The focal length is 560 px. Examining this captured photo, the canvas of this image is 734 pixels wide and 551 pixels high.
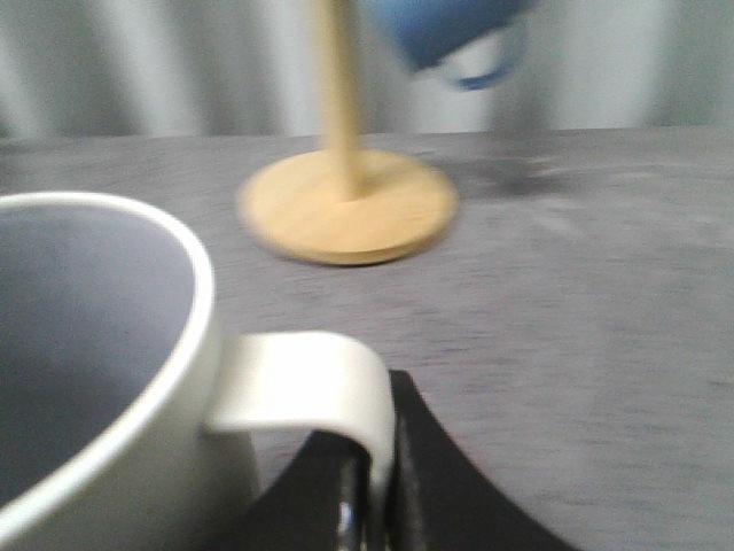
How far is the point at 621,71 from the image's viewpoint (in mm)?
480

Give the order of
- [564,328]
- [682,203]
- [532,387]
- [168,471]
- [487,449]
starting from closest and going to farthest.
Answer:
[168,471], [487,449], [532,387], [564,328], [682,203]

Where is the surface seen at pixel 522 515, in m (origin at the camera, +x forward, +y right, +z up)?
(0.067, 0.019, -0.030)

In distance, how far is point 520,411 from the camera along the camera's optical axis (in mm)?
230

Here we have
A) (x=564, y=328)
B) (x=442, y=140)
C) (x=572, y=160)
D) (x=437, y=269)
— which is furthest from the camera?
(x=442, y=140)

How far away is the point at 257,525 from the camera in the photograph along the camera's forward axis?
6.6 cm

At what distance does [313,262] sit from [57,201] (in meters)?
0.218

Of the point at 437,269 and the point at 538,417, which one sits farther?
the point at 437,269

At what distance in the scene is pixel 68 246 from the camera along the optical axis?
0.109 m

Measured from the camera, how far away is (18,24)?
0.448 meters

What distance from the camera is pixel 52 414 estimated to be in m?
0.126

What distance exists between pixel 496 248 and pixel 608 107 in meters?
0.253

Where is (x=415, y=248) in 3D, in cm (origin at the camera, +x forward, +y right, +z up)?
(32.2, 3.0, 0.8)

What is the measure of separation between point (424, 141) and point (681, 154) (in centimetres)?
19.2

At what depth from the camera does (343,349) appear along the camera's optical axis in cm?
9.1

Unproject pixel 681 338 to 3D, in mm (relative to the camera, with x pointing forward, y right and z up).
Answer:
(264, 147, -35)

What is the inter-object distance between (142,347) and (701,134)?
478 mm

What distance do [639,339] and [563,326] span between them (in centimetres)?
3.3

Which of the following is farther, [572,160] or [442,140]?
[442,140]

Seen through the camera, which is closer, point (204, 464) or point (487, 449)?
point (204, 464)

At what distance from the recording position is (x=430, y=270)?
0.311 metres

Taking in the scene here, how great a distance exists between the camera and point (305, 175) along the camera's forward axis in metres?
0.380

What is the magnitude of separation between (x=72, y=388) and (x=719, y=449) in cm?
22.1
